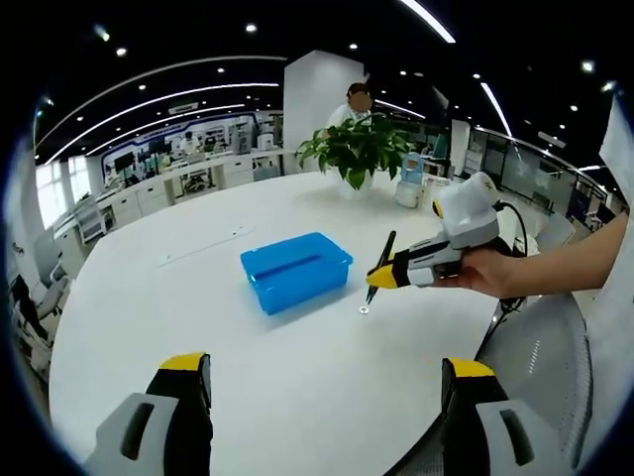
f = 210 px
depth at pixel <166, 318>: 0.275 metres
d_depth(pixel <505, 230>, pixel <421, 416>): 0.460 metres
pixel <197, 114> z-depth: 3.624 metres
